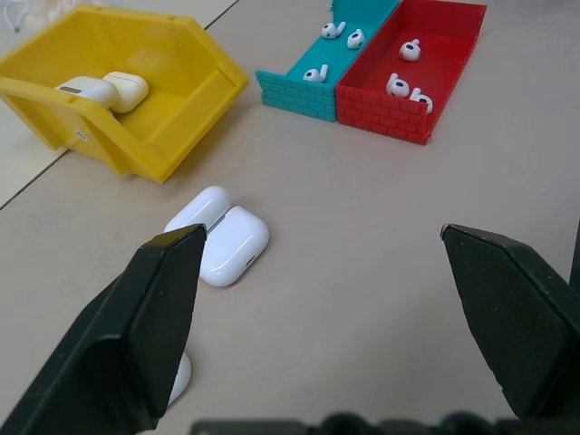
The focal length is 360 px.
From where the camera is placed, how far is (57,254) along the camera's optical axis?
249 mm

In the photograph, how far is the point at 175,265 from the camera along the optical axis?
0.077 m

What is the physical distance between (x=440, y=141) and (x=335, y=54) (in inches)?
5.55

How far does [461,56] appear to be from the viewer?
300mm

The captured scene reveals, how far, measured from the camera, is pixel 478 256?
0.277 feet

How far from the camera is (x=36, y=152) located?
31.6cm

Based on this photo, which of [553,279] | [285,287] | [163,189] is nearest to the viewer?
[553,279]

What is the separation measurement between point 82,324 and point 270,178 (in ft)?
0.673

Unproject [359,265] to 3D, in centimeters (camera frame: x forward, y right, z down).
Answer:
(20.7, 4.2, 2.7)

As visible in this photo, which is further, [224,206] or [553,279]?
[224,206]

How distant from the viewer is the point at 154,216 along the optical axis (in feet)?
0.837

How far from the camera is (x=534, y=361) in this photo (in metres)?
0.066

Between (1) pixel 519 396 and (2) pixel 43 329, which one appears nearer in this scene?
(1) pixel 519 396

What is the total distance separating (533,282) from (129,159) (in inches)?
9.71

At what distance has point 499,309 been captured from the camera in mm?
76

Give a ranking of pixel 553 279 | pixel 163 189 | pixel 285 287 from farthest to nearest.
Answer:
pixel 163 189, pixel 285 287, pixel 553 279

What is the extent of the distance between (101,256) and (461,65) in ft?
1.025

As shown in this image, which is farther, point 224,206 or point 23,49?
point 23,49

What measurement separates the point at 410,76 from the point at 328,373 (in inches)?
9.59

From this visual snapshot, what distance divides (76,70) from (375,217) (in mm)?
295

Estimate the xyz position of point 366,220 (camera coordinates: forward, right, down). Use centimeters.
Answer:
(22.5, 5.0, 0.1)

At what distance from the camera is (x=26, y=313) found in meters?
0.225

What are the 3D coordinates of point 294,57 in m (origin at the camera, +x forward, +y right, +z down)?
(0.341, 0.008, -0.155)
